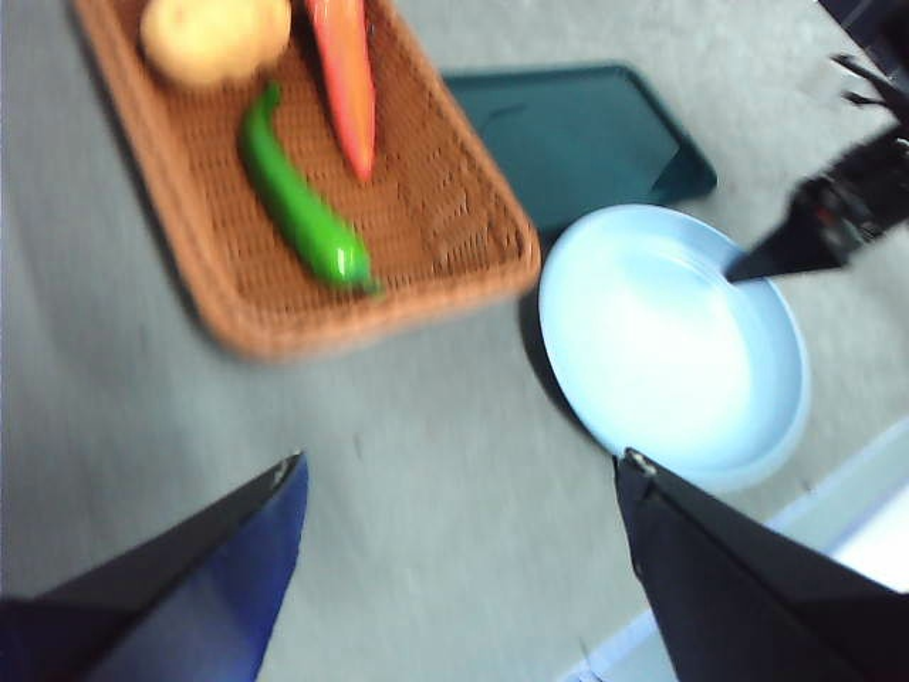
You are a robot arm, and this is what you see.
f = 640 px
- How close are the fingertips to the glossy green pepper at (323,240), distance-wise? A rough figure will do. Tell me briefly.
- Around 10 inches, I'd say.
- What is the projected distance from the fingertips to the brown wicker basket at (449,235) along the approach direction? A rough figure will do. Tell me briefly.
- Still 12 inches.
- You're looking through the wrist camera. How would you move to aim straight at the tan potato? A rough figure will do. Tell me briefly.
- Roughly 6 inches left and 4 inches up.
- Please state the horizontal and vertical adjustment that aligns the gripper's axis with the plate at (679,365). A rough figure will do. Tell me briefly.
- Shift 6 inches right and 4 inches down.
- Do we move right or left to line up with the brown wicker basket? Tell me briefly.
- Left.
